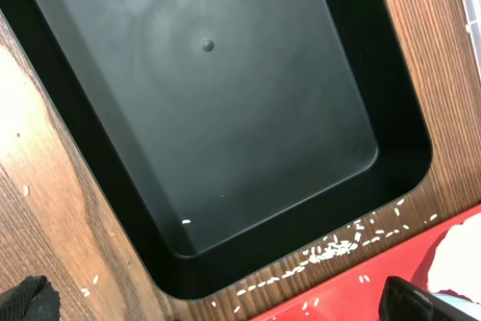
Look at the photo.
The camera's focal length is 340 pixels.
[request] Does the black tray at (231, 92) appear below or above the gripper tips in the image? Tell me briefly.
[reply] In the image, the black tray at (231, 92) is above the gripper tips.
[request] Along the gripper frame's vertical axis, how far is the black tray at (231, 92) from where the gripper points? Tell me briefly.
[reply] The gripper should go 0.9 in up.
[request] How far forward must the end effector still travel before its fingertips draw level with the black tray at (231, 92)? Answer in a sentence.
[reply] Along where the gripper points, the separation between its tips and the black tray at (231, 92) is 6.0 in.
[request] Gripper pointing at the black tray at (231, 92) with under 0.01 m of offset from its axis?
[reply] No.
